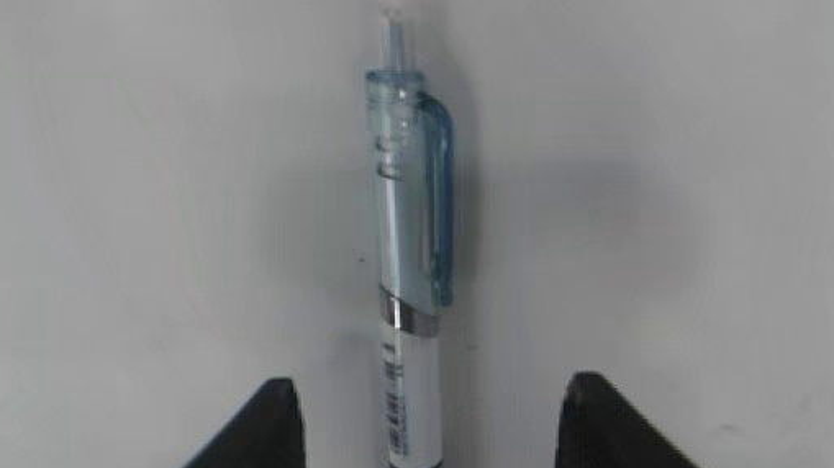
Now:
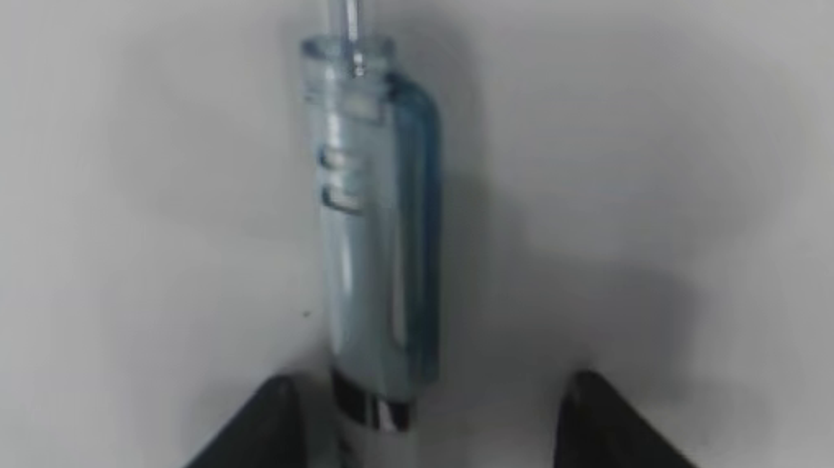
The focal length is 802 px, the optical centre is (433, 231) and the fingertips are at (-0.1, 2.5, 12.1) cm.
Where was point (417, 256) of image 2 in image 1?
[438, 212]
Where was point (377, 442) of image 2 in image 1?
[411, 343]
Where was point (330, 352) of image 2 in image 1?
[379, 277]
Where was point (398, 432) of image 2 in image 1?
[426, 338]
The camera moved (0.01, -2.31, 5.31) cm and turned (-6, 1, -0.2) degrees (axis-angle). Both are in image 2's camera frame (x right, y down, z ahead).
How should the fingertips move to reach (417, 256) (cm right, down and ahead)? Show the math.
Same point in image 1: (438, 212)
Lens distortion: small
Corrected for the turn = (438, 212) rotated by (6, -1, 0.2) degrees = (424, 127)
Parallax in y = 127 - 256 = -129 px
Pixels from centre = 127 - 231 = -104 px
Depth = (focal length * move down - pixels from centre * move ahead) / parallax = (802 * (-2.31) - (-104) * 5.31) / (-129) = (-1852.62 - (-552.24)) / (-129) = -1300.38 / (-129) = 10.1 cm
Right of the camera = (x - centre x) * depth / focal length = (417 - 433) * 10.1 / 802 = -0.2 cm
Down from the camera = (y - centre y) * depth / focal length = (256 - 231) * 10.1 / 802 = 0.3 cm
From the fingertips = (right, down, depth) - fingertips = (-0.2, 0.3, 10.1) - (-0.1, 2.5, 12.1) = (-0.1, -2.2, -2.0) cm
If I closed now, would that point be between the fingertips? no
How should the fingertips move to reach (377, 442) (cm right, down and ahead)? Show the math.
Same point in image 1: (411, 343)
Lens distortion: small
Corrected for the turn = (411, 343) rotated by (6, -1, 0.2) degrees = (397, 258)
Parallax in y = 258 - 442 = -184 px
Pixels from centre = 258 - 231 = 27 px
Depth = (focal length * move down - pixels from centre * move ahead) / parallax = (802 * (-2.31) - 27 * 5.31) / (-184) = (-1852.62 - 143.37) / (-184) = -1995.99 / (-184) = 10.8 cm
Right of the camera = (x - centre x) * depth / focal length = (377 - 433) * 10.8 / 802 = -0.8 cm
Down from the camera = (y - centre y) * depth / focal length = (442 - 231) * 10.8 / 802 = 2.8 cm
From the fingertips = (right, down, depth) - fingertips = (-0.8, 2.8, 10.8) - (-0.1, 2.5, 12.1) = (-0.7, 0.3, -1.3) cm
If I closed now, would that point be between the fingertips? yes
